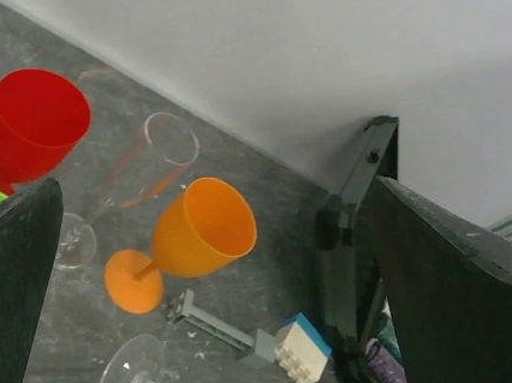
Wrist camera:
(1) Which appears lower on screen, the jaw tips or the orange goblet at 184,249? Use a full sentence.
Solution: The orange goblet at 184,249 is lower in the shot.
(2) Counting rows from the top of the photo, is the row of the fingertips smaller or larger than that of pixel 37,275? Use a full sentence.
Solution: The row number is smaller for the fingertips.
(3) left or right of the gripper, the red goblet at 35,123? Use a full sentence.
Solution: With respect to the fingers, the red goblet at 35,123 is located on the left.
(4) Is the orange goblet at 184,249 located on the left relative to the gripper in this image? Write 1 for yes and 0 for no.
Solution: 1
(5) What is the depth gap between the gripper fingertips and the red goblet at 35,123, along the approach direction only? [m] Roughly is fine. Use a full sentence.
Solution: For the fingertips to be even with the red goblet at 35,123, the arm must advance 0.23 m.
